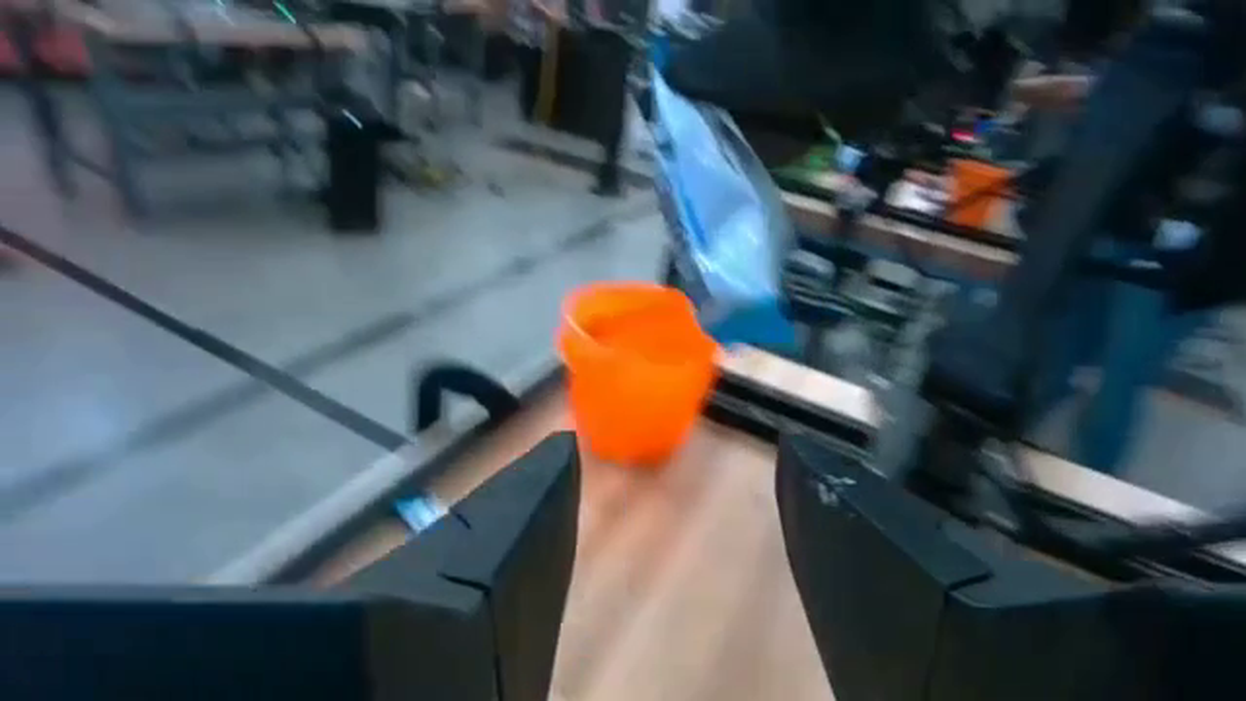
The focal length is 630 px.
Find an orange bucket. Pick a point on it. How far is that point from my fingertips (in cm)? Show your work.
Where the fingertips would meet: pixel (685, 466), depth ~ 11.0 cm
Orange bucket: pixel (641, 367), depth ~ 50.1 cm
Forward = object depth - fingertip depth = 50.1 - 11.0 = 39.1 cm
Right of the fingertips ~ 0.1 cm
Down from the fingertips ~ -1.0 cm
Total distance = sqrt(forward**2 + right**2 + down**2) = sqrt(39.1**2 + 0.1**2 + (-1.0)**2) = 39.1 cm
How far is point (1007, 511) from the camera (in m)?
0.544
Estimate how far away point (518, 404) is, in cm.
58.0
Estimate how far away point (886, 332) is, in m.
2.737
